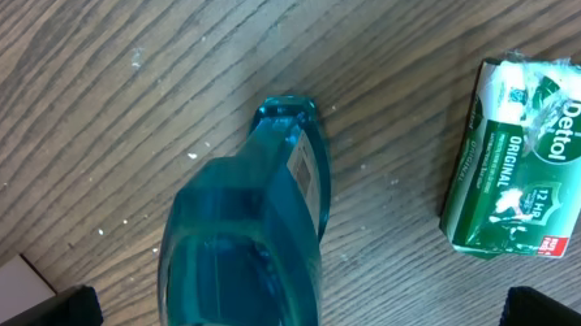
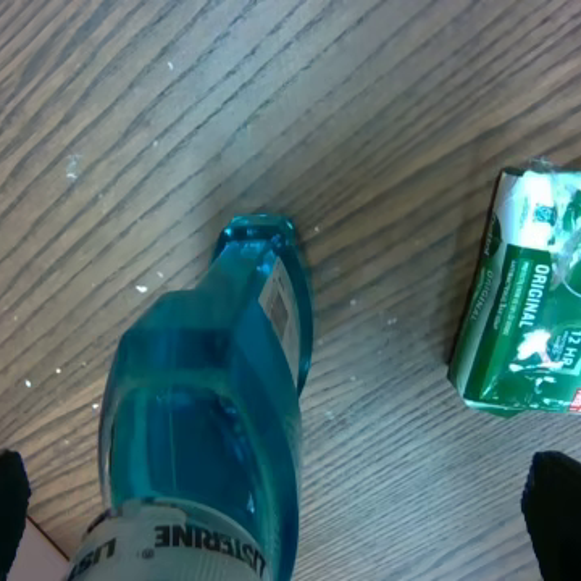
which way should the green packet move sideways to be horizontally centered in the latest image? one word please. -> Left.
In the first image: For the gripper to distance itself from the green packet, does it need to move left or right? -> Left.
